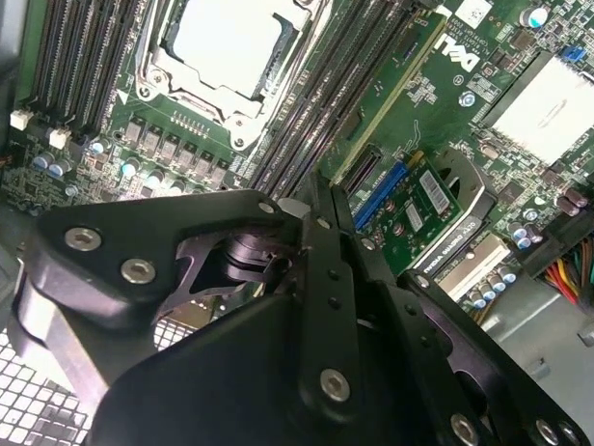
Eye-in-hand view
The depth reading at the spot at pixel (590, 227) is 21.3 cm.
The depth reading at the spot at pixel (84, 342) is 6.6 cm.
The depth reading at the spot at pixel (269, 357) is 7.3 cm.
